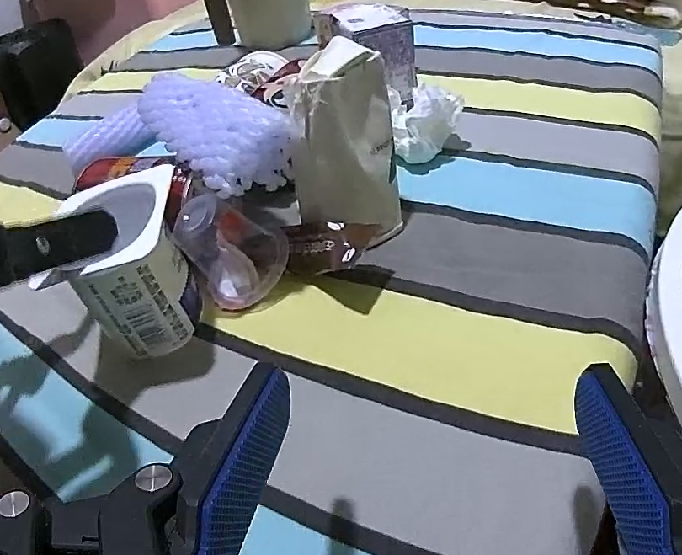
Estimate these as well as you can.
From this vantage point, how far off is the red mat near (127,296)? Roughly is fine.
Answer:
I can't find the red mat in this picture.
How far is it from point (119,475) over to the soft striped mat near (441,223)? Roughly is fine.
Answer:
Roughly 7 in in a straight line.
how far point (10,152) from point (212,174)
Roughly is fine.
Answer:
The distance is about 16 in.
